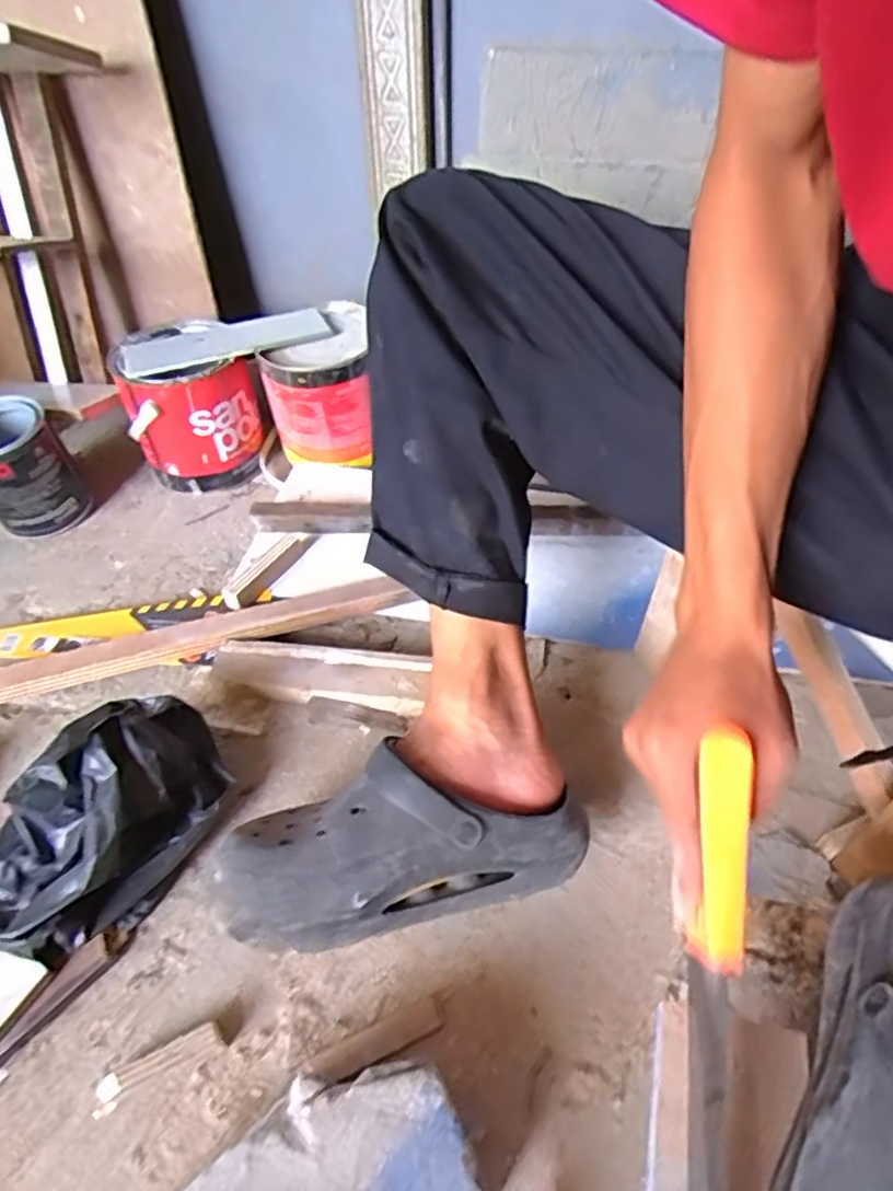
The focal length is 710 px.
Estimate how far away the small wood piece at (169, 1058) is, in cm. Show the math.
Endpoints: (94, 1094), (222, 1032)
Real size ≈ 9.3 cm
Size in pixels = √((222 - 94)² + (1094 - 1032)²) = 142 px
Depth = focal length × real size / size in pixels = 710 × 9.3 / 142 = 46.5 cm
